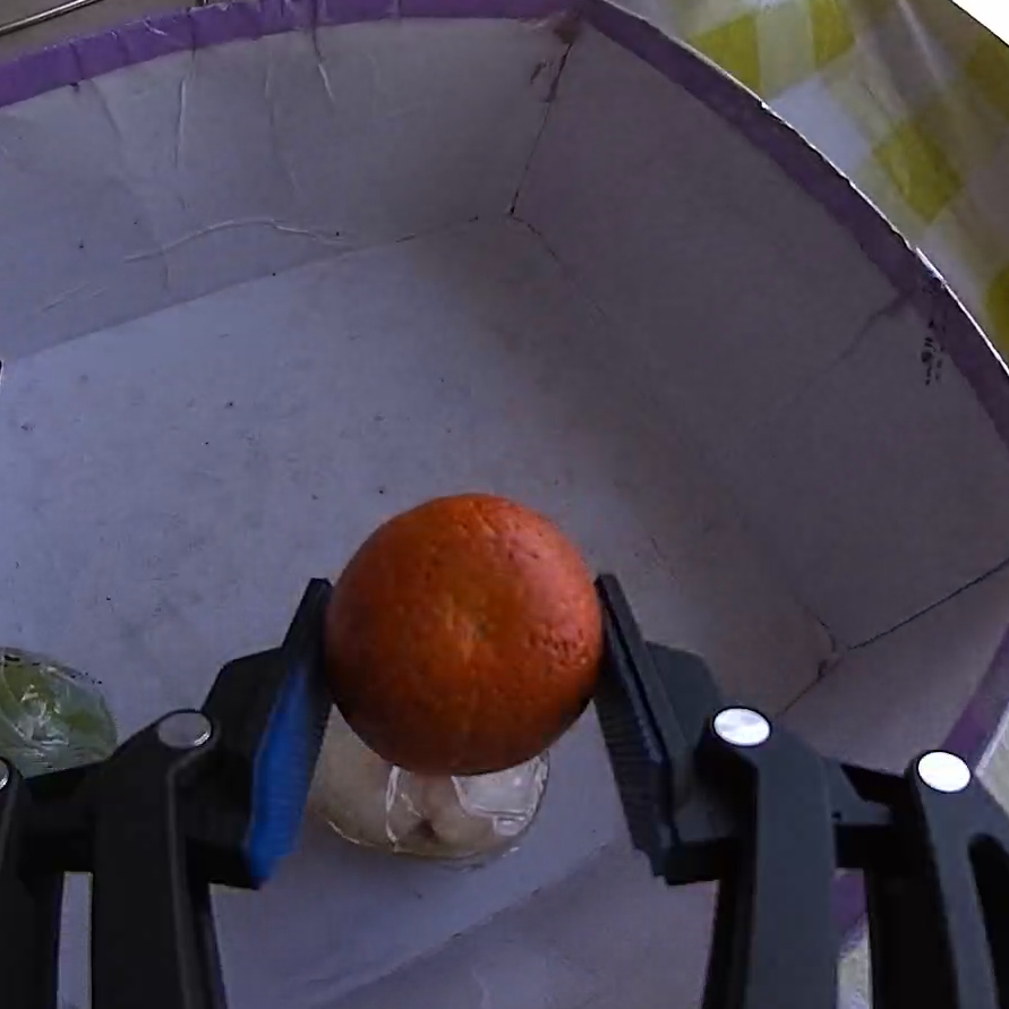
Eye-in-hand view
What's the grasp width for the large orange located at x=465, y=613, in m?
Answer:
0.040 m.
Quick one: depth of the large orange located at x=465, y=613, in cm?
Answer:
9.2 cm.
